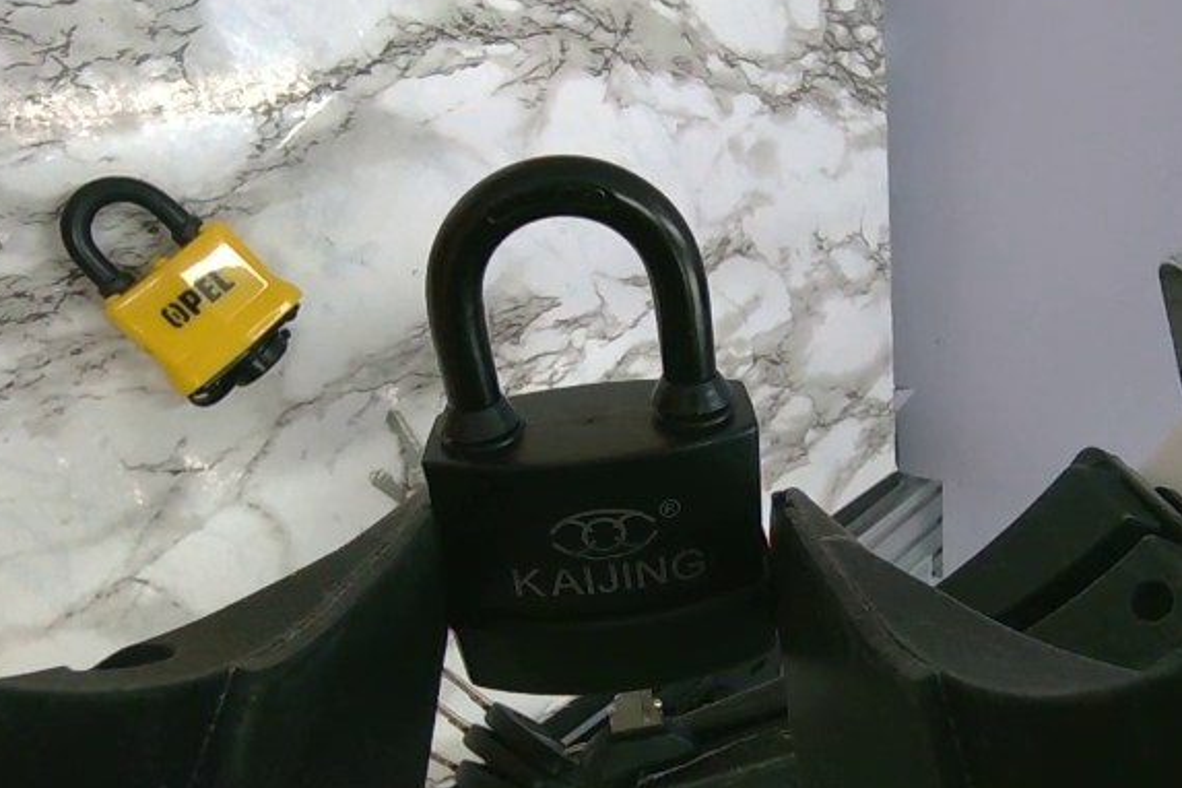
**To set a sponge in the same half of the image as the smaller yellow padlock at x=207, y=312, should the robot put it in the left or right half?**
left

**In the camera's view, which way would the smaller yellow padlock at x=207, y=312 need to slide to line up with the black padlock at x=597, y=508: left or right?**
right

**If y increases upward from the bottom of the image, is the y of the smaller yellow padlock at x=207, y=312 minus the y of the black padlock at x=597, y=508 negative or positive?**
positive

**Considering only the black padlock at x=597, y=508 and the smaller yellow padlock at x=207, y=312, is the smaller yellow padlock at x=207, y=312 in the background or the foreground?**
the background

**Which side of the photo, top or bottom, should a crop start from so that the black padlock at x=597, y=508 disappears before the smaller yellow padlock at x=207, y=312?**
bottom

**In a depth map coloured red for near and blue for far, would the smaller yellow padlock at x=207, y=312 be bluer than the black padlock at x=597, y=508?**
yes

